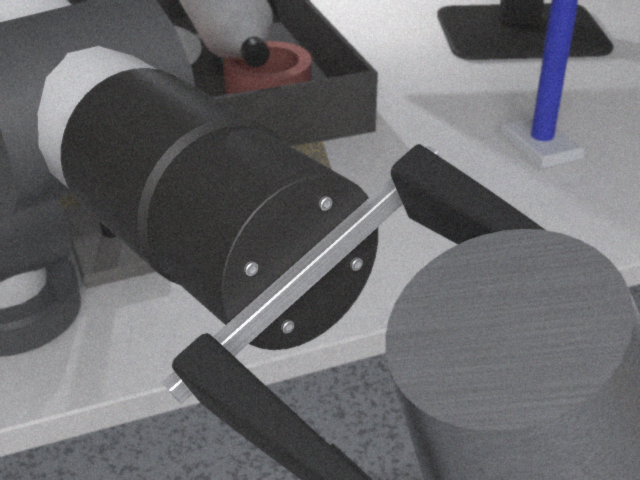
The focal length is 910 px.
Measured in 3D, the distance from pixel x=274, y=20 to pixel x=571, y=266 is 1.15 metres.
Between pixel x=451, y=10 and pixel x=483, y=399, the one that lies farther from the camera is pixel x=451, y=10.
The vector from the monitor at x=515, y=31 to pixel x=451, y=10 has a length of 0.11 metres.
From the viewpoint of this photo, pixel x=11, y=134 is 0.40 metres away.
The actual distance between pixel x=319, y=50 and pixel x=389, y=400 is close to 0.74 metres.
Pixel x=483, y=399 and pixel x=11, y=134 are 0.28 metres apart.
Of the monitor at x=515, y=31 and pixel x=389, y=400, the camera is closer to the monitor at x=515, y=31.
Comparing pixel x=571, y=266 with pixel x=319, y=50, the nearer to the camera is pixel x=571, y=266.
